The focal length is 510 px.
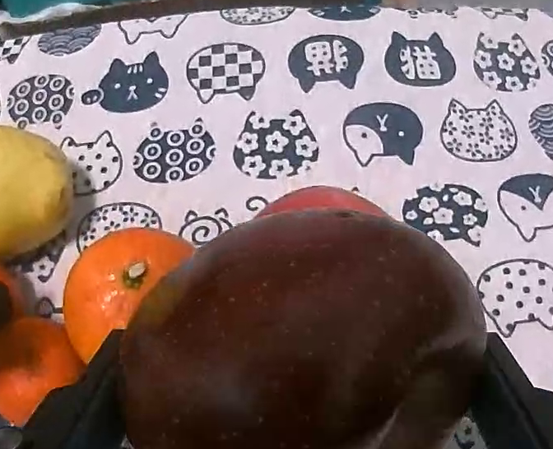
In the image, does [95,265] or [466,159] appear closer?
[95,265]

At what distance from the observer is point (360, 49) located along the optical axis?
251mm

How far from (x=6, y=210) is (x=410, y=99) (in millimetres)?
197

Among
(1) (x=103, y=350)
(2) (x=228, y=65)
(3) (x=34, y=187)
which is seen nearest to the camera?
(1) (x=103, y=350)

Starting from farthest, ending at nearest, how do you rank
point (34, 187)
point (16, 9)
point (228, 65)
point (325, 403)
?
point (16, 9)
point (228, 65)
point (34, 187)
point (325, 403)

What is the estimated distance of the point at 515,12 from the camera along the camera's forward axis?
0.258 m

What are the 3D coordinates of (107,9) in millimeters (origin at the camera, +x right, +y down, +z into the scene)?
(-146, -182, 390)

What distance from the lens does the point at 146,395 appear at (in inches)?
3.40

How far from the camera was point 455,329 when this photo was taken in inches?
3.55

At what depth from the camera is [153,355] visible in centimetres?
8.7

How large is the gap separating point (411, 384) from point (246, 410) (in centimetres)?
2.9

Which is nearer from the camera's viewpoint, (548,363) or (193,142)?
(548,363)

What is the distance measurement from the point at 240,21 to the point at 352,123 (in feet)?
0.280

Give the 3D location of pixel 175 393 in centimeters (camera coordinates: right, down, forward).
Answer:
(-1.7, 2.9, 8.2)

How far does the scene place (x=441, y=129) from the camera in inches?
9.57

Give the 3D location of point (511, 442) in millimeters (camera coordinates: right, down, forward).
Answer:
(44, 42, 83)

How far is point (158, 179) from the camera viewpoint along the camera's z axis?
9.54 inches

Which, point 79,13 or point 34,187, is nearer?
point 34,187

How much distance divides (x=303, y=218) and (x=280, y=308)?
2.2 cm

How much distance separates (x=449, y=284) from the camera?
0.092m

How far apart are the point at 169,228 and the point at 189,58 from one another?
0.092 meters

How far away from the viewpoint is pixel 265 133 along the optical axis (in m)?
0.246

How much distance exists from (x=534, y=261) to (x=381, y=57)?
0.421 feet
